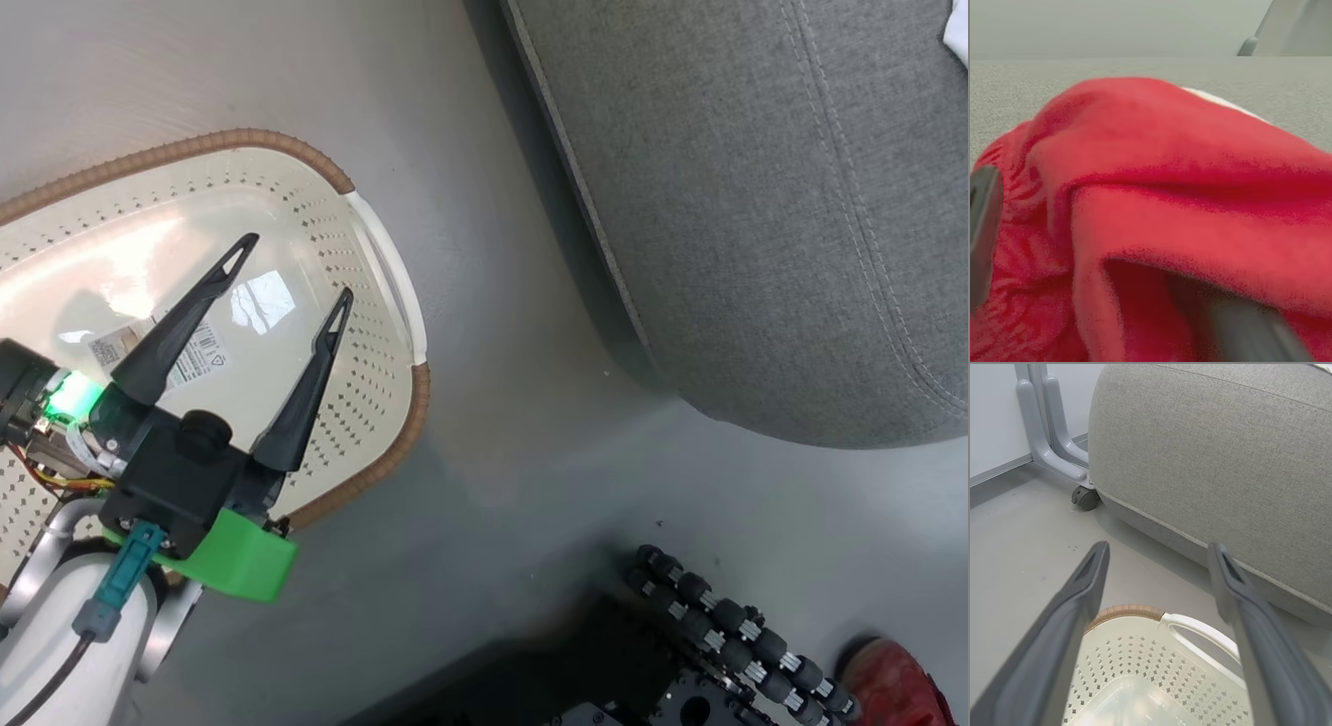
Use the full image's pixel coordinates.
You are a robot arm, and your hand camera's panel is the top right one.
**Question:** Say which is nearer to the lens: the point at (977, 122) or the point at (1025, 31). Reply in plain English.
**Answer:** Between the point at (977, 122) and the point at (1025, 31), the one more in the foreground is the point at (977, 122).

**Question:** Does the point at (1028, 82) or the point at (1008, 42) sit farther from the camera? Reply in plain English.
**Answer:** Between the point at (1028, 82) and the point at (1008, 42), the one lying at greater depth is the point at (1008, 42).

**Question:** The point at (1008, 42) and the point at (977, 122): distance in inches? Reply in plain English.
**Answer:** The distance of the point at (1008, 42) from the point at (977, 122) is about 18.0 inches.

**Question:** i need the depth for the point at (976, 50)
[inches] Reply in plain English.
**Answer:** Along the camera's viewing axis, the point at (976, 50) is 23.7 inches out.

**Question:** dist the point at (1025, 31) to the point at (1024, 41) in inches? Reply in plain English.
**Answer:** The actual distance between the point at (1025, 31) and the point at (1024, 41) is close to 0.6 inches.

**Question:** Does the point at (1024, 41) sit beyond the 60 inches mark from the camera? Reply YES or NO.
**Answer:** NO

